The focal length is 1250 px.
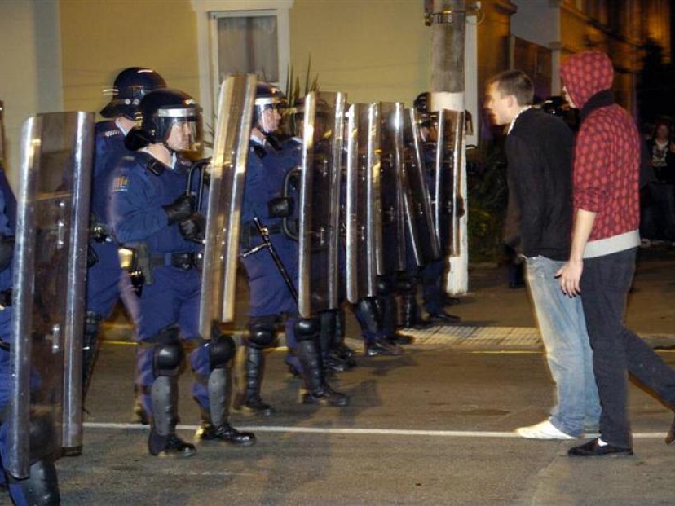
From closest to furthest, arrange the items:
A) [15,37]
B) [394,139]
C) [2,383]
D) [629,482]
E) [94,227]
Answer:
[2,383]
[629,482]
[94,227]
[394,139]
[15,37]

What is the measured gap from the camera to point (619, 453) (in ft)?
20.7

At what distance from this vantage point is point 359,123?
27.3 feet

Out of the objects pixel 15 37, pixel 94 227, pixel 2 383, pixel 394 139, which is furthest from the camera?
pixel 15 37

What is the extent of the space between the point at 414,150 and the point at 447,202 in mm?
1175

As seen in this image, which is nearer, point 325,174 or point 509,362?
point 325,174

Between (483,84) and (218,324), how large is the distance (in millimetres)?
10462

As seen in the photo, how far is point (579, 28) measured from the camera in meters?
23.2

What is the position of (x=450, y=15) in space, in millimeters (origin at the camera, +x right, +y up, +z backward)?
(1093, 2305, -12107)

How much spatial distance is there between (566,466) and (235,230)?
207cm

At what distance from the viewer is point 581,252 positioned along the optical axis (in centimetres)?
603

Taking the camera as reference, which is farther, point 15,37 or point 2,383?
point 15,37

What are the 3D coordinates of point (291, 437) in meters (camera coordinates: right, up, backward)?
(-0.26, -1.04, -7.08)

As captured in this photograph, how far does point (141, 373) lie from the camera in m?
6.71

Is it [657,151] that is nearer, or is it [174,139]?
[174,139]

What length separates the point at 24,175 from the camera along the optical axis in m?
4.49

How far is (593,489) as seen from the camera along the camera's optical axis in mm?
5831

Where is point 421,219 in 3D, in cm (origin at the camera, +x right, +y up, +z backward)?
(66, 26, -978)

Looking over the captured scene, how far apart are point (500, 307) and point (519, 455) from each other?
18.6 feet

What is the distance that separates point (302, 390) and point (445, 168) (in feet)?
10.3

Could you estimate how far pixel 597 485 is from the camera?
589cm

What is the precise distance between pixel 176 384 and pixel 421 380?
8.55 feet

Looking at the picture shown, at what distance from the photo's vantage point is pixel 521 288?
43.0 feet
